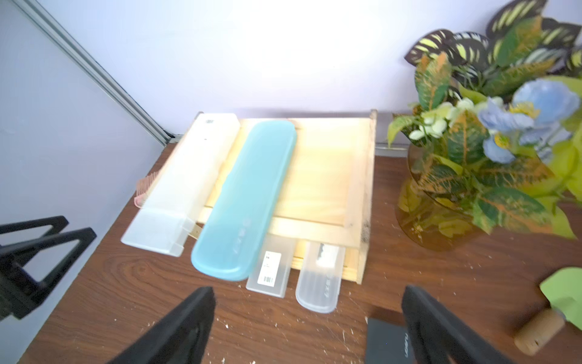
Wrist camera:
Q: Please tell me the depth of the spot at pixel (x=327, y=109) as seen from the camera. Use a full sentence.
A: From where the picture was taken, the spot at pixel (x=327, y=109) is about 480 mm away.
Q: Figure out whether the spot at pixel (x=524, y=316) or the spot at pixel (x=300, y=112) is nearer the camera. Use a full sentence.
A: In this photo, of the spot at pixel (x=300, y=112) and the spot at pixel (x=524, y=316), the one closer to the camera is the spot at pixel (x=524, y=316).
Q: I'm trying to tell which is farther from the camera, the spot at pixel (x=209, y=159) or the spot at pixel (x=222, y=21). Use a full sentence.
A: In terms of distance to the camera, between the spot at pixel (x=209, y=159) and the spot at pixel (x=222, y=21) the larger belongs to the spot at pixel (x=222, y=21).
